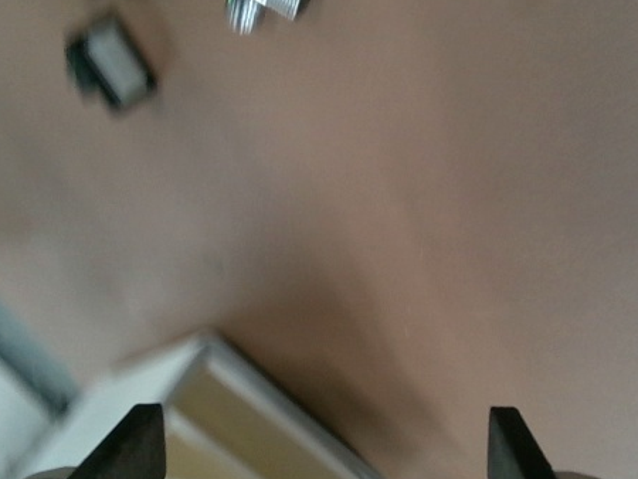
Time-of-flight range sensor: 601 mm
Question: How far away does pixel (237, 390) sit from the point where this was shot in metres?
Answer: Somewhere near 0.563 meters.

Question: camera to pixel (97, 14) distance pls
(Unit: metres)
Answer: 0.345 meters or so.

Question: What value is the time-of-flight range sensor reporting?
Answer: 601 mm

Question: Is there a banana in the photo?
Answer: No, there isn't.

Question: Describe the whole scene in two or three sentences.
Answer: A blurry, plain pinkish-brown surface fills most of the view, with a small dark object with a pale grey face at the upper left and a shiny silvery item cut off by the top edge. At the lower left is a pale, box-like object with a tan inside or panel, casting a soft shadow. The dark tips of a gripper show at the bottom edge.

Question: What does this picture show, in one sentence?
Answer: It shows a gripper's view of a pinkish-brown surface with a pale box-like object and a couple of small items near the top.

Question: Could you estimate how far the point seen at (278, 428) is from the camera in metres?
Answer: 0.575 meters, roughly.

